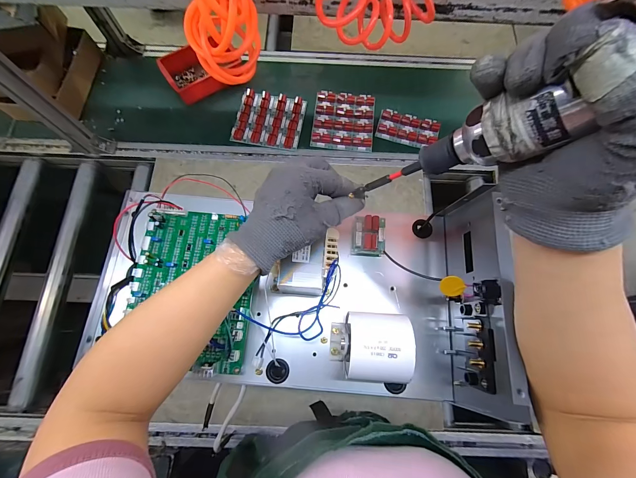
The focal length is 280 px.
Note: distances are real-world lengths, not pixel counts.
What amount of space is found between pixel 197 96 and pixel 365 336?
2.640ft

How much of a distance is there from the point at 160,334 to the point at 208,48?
330 millimetres

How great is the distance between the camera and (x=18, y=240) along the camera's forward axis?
2.387ft

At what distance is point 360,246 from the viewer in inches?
16.04

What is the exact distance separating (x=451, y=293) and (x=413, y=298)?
176 mm

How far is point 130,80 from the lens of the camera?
882 millimetres

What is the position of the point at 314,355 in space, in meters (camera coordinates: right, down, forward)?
(-0.005, 0.158, 0.384)

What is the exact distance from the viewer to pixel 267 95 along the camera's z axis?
793mm

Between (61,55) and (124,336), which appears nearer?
(124,336)

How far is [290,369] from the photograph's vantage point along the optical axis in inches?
14.86

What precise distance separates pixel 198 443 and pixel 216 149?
683 millimetres

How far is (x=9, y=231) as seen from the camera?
0.71m

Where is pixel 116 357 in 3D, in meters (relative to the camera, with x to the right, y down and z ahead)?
(-0.156, 0.091, 0.219)

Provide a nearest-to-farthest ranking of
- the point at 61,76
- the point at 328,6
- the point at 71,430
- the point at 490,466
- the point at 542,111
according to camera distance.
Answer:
1. the point at 542,111
2. the point at 71,430
3. the point at 328,6
4. the point at 490,466
5. the point at 61,76

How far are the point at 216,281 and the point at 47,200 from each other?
2.960 feet

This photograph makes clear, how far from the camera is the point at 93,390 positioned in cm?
20.9

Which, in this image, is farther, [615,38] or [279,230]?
[279,230]

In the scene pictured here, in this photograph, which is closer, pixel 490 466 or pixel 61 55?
pixel 490 466

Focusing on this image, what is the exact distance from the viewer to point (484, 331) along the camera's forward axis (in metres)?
0.31

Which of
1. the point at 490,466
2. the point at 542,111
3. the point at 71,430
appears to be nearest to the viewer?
the point at 542,111

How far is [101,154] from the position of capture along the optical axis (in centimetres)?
76.2

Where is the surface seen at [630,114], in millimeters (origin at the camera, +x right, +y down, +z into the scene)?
(121, -48, 110)

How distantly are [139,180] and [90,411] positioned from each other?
0.69 m
